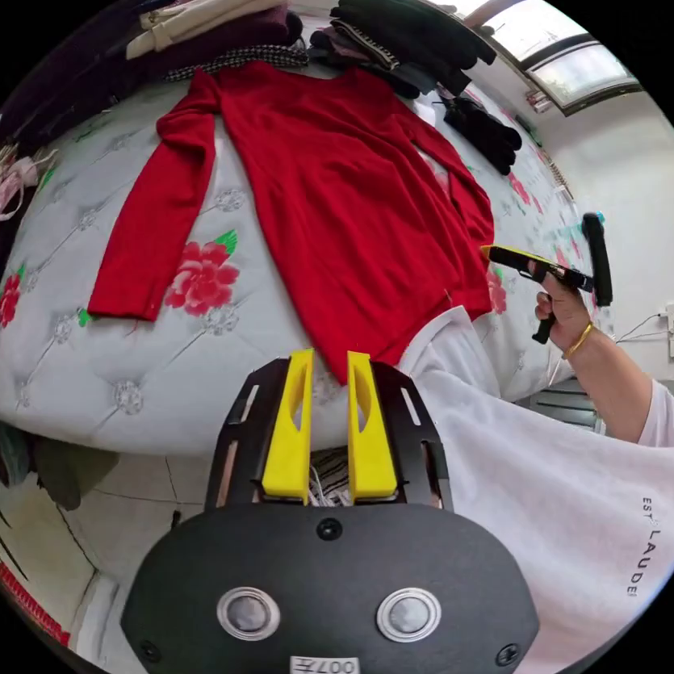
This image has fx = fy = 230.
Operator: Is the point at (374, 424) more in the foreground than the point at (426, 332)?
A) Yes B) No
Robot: A
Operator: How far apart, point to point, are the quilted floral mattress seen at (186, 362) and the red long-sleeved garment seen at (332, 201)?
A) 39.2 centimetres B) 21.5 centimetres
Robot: B
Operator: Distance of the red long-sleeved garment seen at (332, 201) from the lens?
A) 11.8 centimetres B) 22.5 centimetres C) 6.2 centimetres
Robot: B
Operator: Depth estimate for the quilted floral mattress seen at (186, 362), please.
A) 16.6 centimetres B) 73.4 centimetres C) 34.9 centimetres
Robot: A
